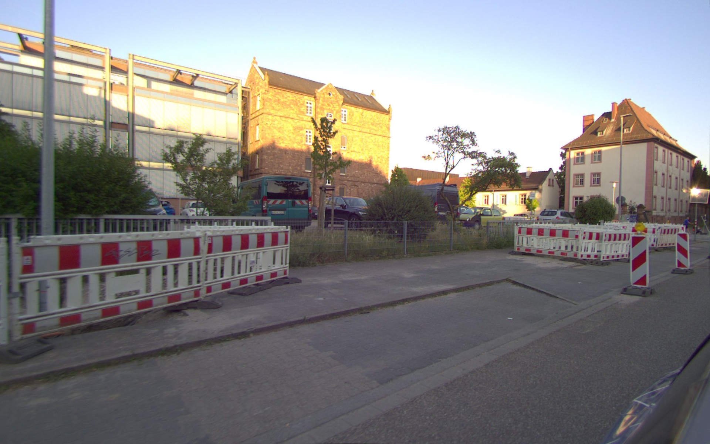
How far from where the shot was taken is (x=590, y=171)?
54817 mm

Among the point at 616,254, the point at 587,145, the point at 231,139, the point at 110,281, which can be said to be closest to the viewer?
the point at 110,281

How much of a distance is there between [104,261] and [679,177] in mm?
74574

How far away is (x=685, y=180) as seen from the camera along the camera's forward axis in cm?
5805

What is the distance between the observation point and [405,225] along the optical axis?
13785 millimetres

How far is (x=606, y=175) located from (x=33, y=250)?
2522 inches

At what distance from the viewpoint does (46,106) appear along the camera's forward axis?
595cm

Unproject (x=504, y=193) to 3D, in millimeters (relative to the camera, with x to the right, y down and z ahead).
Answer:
(27732, -4259, 66099)

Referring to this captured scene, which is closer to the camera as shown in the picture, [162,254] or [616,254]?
[162,254]

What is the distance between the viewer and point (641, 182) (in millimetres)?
49802

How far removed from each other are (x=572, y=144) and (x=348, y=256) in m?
58.3

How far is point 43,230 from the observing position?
7155 mm

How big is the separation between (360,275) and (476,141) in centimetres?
1000

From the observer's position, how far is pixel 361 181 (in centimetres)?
5806

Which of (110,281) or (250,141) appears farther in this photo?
(250,141)

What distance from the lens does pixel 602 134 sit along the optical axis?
5442 cm

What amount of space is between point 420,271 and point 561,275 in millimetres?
3518

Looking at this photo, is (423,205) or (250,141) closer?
(423,205)

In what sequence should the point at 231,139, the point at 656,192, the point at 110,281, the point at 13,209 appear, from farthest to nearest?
the point at 656,192, the point at 231,139, the point at 13,209, the point at 110,281

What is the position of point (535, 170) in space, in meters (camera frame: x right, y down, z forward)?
(32.53, -8.01, 64.37)

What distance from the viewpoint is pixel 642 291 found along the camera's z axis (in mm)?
7461

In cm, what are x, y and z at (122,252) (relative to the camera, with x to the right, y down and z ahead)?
(-270, 40, 436)

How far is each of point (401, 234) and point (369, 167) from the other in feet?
151
